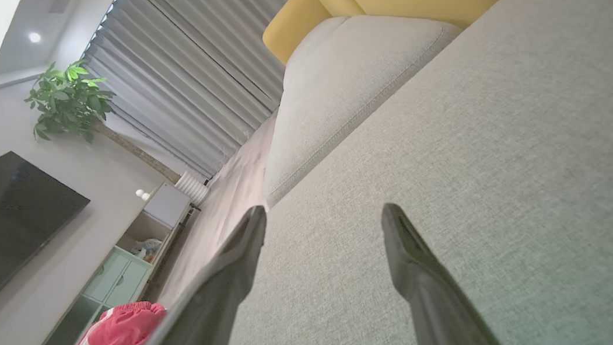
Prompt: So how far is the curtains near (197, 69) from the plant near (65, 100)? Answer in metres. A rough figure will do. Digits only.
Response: 1.37

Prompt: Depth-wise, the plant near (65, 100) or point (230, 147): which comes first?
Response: plant near (65, 100)

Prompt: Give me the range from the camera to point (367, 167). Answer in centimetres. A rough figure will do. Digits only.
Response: 30

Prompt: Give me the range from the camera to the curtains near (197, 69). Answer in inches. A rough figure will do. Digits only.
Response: 141

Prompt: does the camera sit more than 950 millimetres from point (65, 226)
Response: Yes.

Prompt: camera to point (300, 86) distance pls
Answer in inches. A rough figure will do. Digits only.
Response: 42

